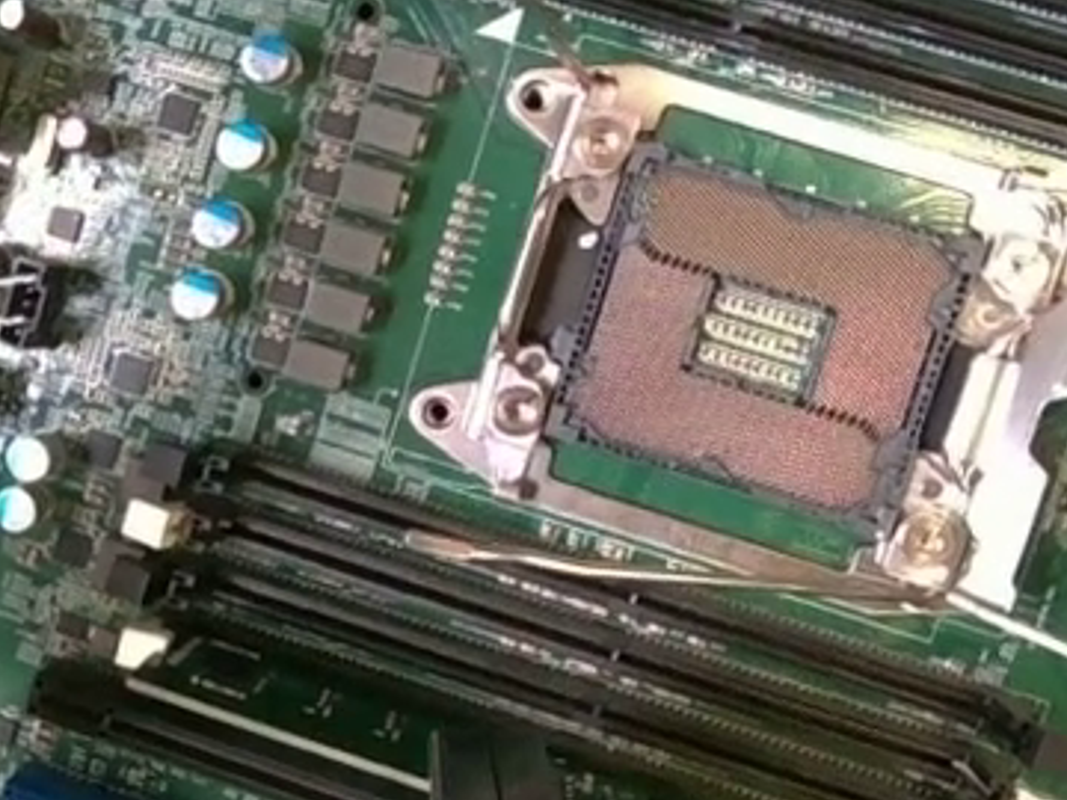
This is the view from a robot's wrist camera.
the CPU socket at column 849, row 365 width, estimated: 8 centimeters
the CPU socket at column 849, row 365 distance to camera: 19 centimeters
